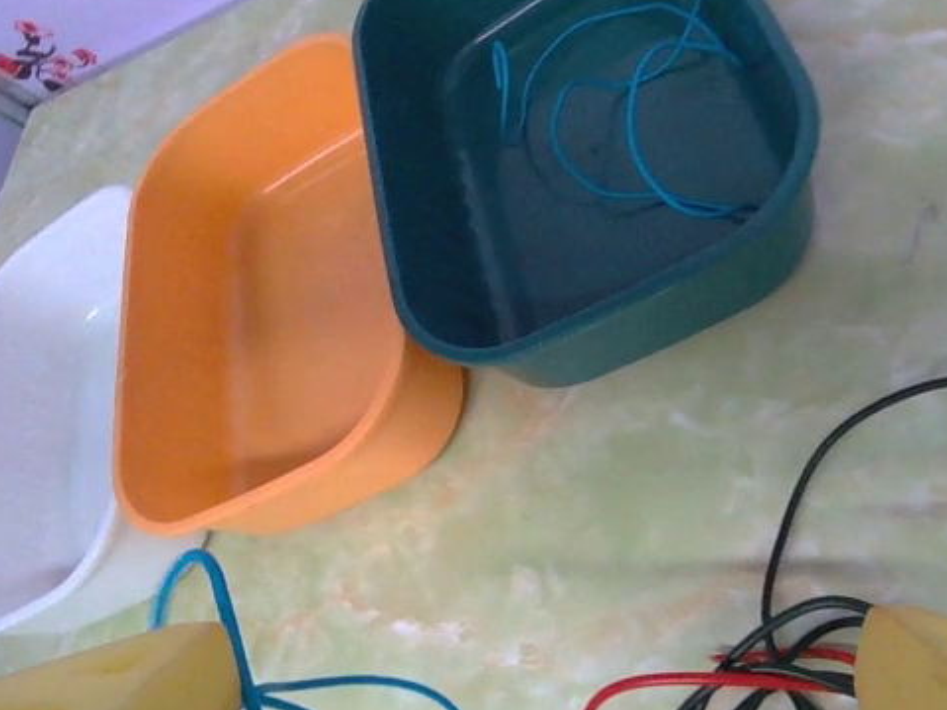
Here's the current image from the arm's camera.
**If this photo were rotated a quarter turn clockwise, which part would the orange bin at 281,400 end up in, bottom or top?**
top

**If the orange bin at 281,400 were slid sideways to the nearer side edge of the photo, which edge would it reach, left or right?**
left

